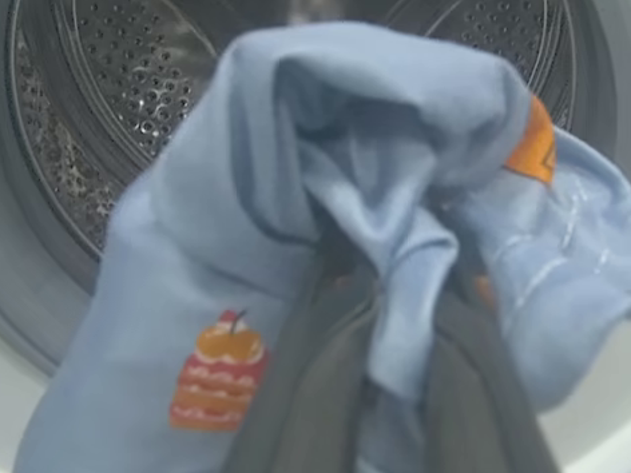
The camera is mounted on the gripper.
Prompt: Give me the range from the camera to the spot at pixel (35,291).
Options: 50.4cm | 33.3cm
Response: 33.3cm

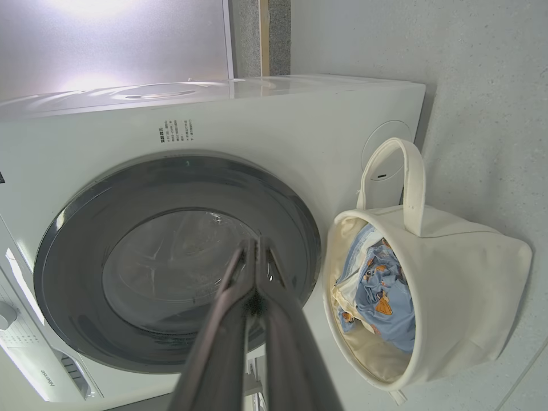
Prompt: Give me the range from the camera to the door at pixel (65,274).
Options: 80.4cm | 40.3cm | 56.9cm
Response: 40.3cm

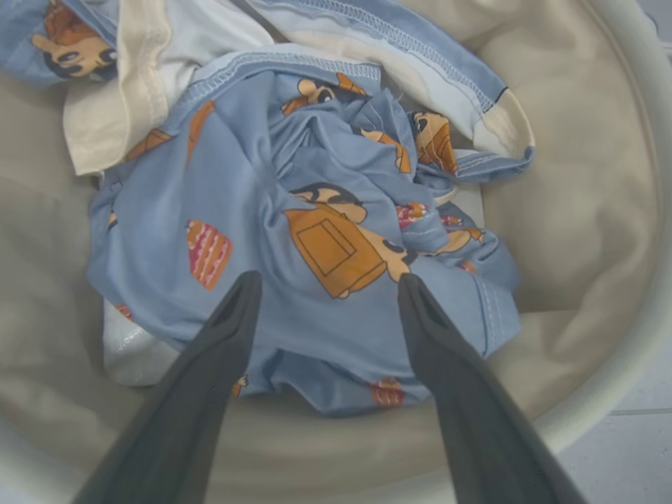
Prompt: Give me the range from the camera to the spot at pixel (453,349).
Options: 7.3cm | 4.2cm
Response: 7.3cm

